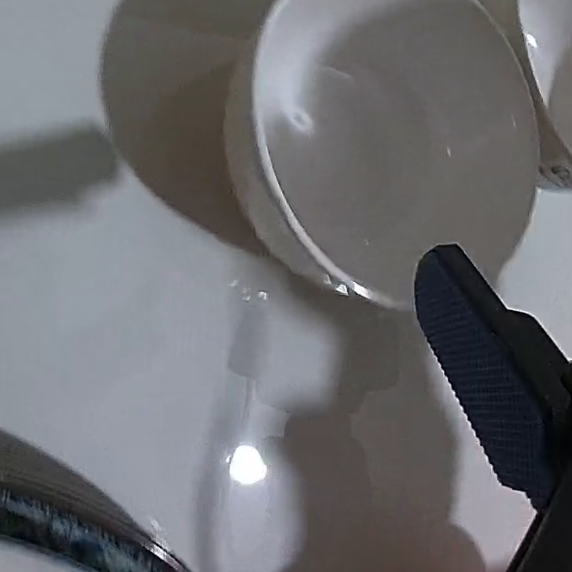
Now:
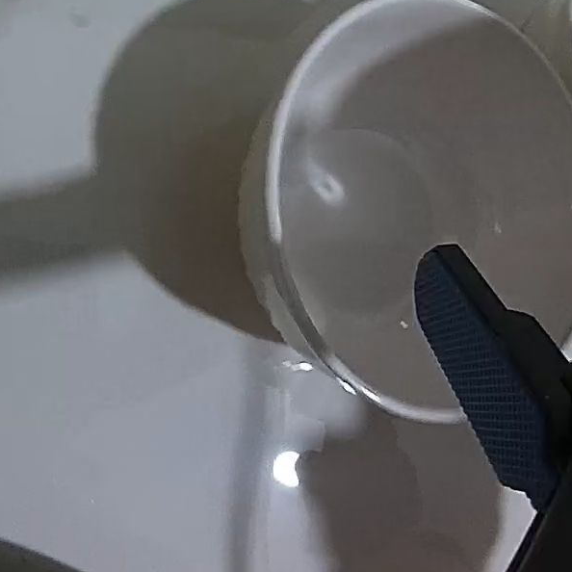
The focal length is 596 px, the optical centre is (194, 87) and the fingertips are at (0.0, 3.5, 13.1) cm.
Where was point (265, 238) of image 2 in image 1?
[252, 162]
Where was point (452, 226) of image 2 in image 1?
[410, 161]
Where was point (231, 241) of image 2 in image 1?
[219, 164]
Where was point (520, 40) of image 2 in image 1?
[471, 4]
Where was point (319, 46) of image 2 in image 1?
out of view
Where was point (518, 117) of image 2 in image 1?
[468, 71]
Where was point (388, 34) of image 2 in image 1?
out of view
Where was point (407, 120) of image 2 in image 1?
[370, 65]
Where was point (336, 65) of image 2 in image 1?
[308, 9]
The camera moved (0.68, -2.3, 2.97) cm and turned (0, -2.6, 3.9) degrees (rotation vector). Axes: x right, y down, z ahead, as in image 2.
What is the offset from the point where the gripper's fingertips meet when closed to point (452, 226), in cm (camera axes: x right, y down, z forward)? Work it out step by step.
Match in image 1: (410, 161)
Lens distortion: too large to triangulate
Depth by eye ≈ 19.2 cm
Right of the camera ≈ 9.1 cm
Down from the camera ≈ 4.9 cm
Offset = (right, down, depth) - fingertips = (9.1, 4.9, 19.2) - (0.0, 3.5, 13.1) = (9.1, 1.4, 6.1) cm
Between the fingers? no
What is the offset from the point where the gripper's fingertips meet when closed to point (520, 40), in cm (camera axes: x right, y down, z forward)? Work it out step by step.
Match in image 1: (471, 4)
Lens distortion: too large to triangulate
Depth by eye ≈ 16.0 cm
Right of the camera ≈ 9.8 cm
Down from the camera ≈ -1.4 cm
Offset = (right, down, depth) - fingertips = (9.8, -1.4, 16.0) - (0.0, 3.5, 13.1) = (9.8, -4.9, 2.9) cm
Between the fingers? no
